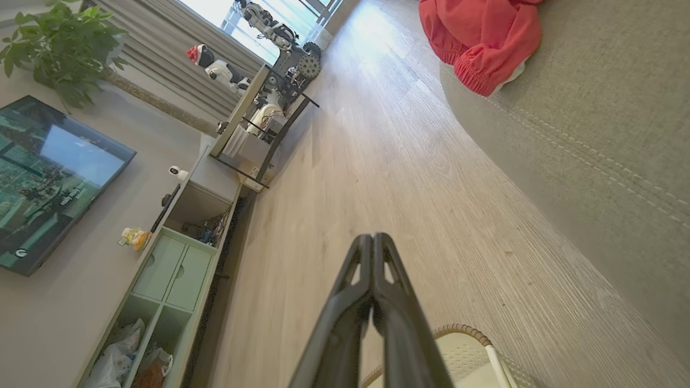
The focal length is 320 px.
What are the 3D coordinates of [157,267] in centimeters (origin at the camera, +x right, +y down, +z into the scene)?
(-93.5, 36.7, 166.7)

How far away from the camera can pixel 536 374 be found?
0.453 m

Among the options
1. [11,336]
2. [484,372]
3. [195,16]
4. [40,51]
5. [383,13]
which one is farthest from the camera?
[195,16]

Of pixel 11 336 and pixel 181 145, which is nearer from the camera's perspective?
pixel 11 336

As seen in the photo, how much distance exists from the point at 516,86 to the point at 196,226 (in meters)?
2.449

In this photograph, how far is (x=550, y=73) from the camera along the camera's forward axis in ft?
0.916

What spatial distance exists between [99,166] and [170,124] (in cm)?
92.4

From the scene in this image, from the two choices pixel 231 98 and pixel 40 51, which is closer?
pixel 40 51

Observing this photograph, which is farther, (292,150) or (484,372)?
(292,150)

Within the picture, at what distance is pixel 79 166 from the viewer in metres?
2.234

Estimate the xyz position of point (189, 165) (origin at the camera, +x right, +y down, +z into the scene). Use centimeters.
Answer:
(-135.1, -24.7, 289.0)

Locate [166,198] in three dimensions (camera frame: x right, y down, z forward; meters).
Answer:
(-1.227, 0.031, 2.304)

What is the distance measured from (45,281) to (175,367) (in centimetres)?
88.1

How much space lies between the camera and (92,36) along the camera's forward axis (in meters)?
2.820

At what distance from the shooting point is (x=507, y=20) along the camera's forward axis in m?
0.298

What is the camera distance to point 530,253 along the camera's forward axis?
1.781 ft

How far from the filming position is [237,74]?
3.144 m

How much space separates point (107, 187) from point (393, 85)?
205.6 centimetres

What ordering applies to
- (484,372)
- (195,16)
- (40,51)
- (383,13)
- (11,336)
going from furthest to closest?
(195,16) > (40,51) > (383,13) > (11,336) > (484,372)

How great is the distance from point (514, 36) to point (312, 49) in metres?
3.337

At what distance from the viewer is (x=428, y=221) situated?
0.805m

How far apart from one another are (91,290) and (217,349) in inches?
30.70

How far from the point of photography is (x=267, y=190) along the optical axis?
2468 mm
